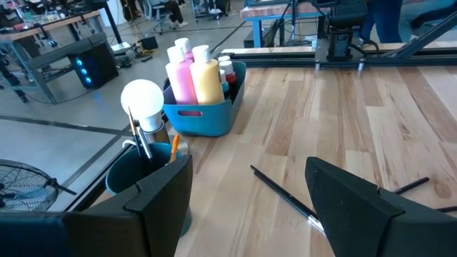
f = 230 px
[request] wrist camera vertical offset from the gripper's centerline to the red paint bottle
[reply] Up 1.8 centimetres
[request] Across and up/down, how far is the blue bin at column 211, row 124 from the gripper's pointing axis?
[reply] Left 4.5 centimetres; down 8.0 centimetres
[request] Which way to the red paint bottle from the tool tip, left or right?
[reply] Left
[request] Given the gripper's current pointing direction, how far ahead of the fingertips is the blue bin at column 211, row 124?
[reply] 30.8 centimetres
